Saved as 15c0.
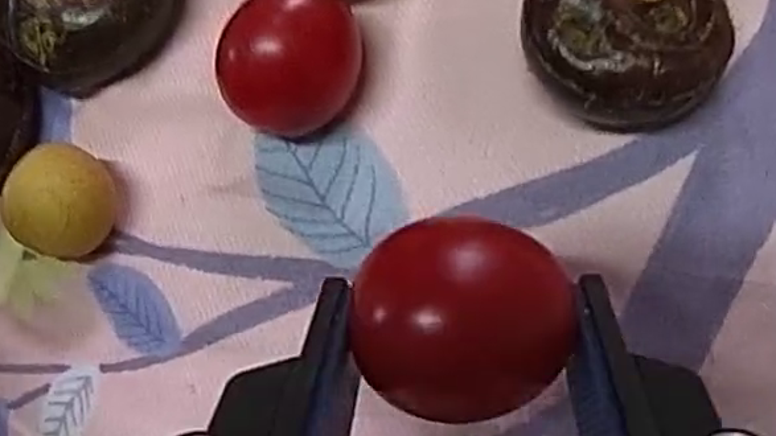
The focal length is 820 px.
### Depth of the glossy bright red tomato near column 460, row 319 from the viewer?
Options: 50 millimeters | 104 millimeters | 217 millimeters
104 millimeters

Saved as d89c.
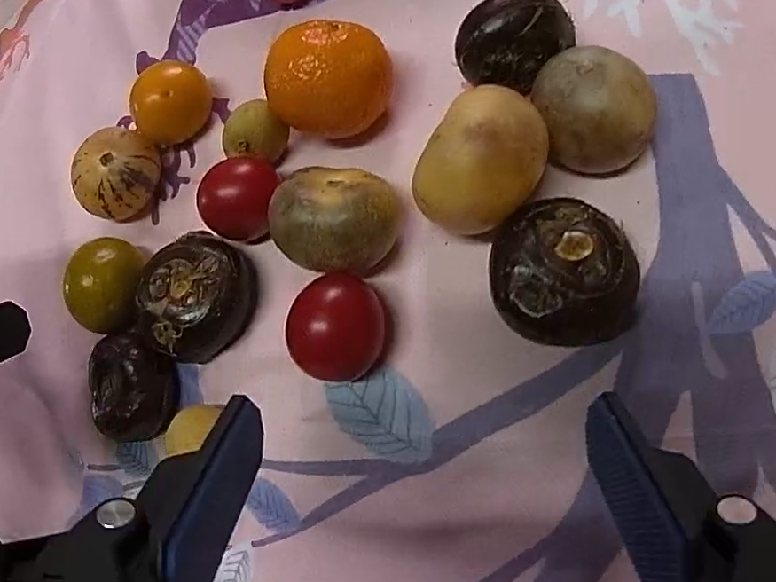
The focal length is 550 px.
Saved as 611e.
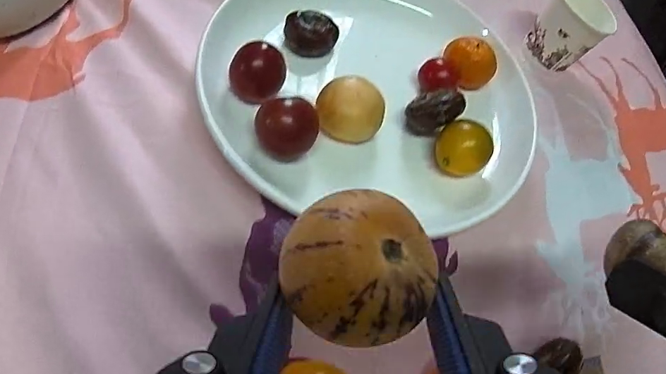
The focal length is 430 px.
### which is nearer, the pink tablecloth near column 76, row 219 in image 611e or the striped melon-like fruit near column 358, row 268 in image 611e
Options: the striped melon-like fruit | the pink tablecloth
the striped melon-like fruit

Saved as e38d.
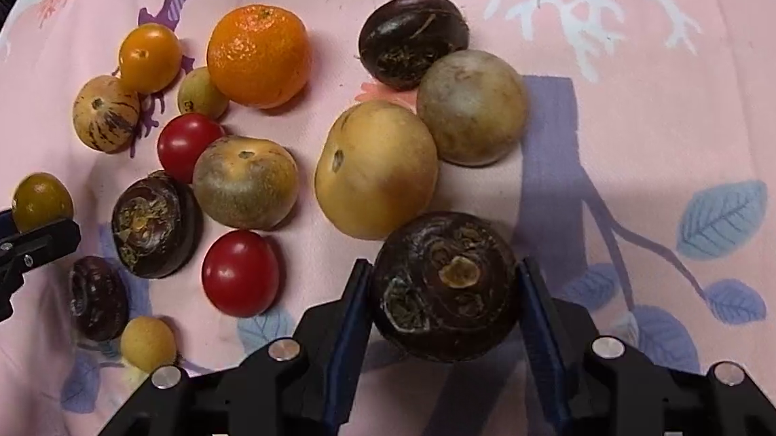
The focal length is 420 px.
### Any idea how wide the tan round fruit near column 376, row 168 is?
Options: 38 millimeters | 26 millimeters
38 millimeters

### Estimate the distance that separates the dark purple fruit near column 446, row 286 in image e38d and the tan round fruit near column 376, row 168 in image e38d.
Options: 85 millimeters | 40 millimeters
40 millimeters

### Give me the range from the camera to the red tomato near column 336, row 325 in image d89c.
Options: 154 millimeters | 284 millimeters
154 millimeters

